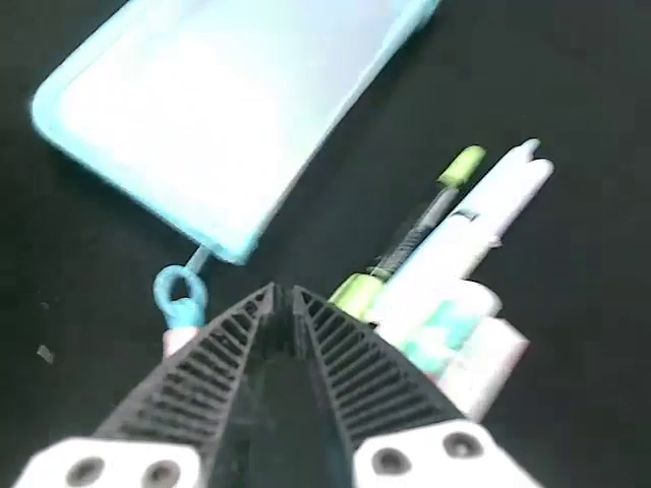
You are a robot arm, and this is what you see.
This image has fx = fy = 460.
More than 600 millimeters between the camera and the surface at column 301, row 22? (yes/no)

No.

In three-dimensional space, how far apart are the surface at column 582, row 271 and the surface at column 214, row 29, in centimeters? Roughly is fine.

24 centimeters.

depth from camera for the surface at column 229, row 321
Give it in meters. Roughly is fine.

0.11 meters.

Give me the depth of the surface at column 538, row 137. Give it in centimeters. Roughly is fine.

27 centimeters.

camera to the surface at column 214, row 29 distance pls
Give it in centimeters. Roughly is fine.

26 centimeters.

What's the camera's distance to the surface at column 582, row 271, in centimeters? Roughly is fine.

25 centimeters.

